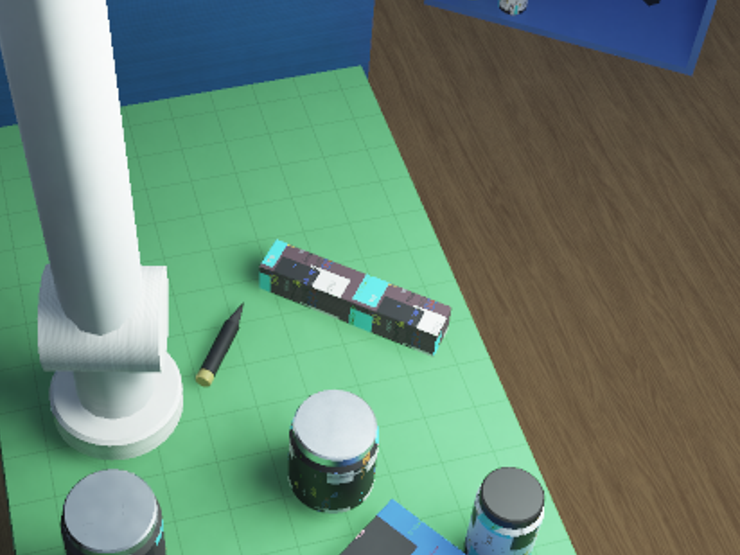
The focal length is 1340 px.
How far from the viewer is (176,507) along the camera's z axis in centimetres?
129.6

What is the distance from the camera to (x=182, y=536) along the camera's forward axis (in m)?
1.277

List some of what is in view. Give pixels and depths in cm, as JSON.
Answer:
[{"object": "jar", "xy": [505, 521], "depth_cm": 118.9}]

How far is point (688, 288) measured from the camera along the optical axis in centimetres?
248.5

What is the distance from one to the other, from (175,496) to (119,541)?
19.4 centimetres

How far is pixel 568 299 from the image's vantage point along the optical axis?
2451 mm

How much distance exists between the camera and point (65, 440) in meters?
1.328

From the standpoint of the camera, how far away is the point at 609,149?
269.5 cm

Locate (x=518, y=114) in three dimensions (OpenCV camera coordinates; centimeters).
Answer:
(30.0, -33.3, 274.5)

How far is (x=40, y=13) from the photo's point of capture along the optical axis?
2.831 ft

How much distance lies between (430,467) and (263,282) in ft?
0.914

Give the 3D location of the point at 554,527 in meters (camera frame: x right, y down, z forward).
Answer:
(0.175, 0.239, 1.312)

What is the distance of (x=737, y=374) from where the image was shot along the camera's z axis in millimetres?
2371
